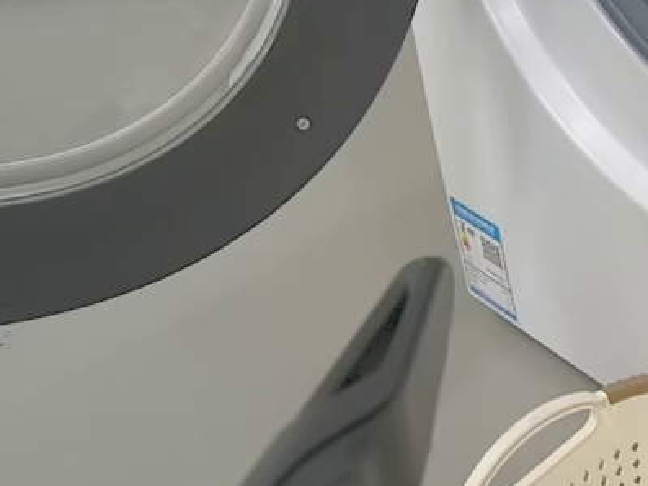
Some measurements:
The scene depth at pixel (x=77, y=380) is 84.9 cm.
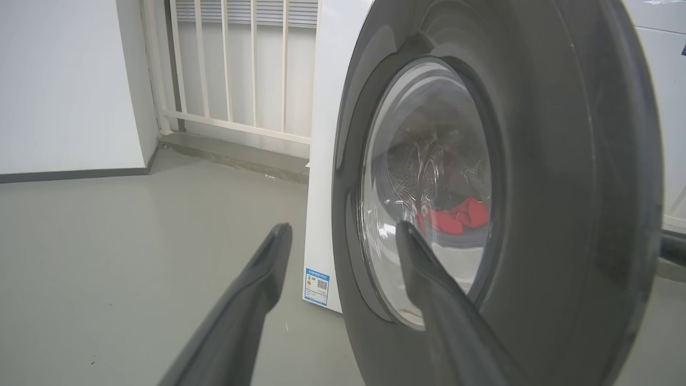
The scene depth at the white railing seen at (x=254, y=64) is 125.4 cm.
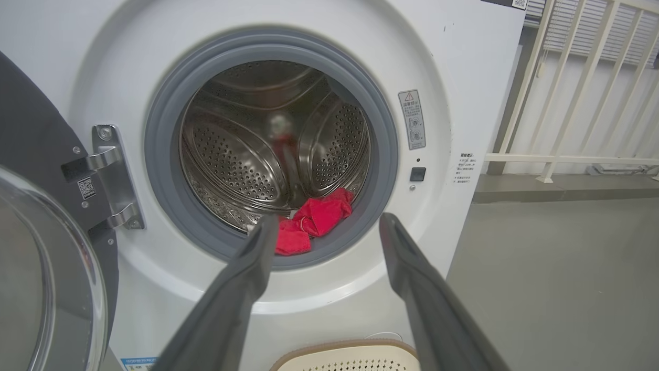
The scene depth at the clothes seen at (x=317, y=219) is 45.0 cm.
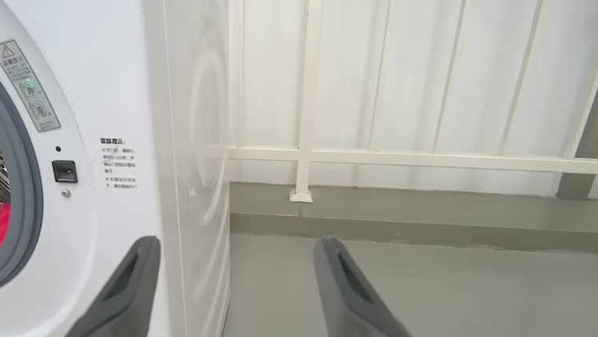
The scene depth at the white railing seen at (x=431, y=158) is 123.1 cm.
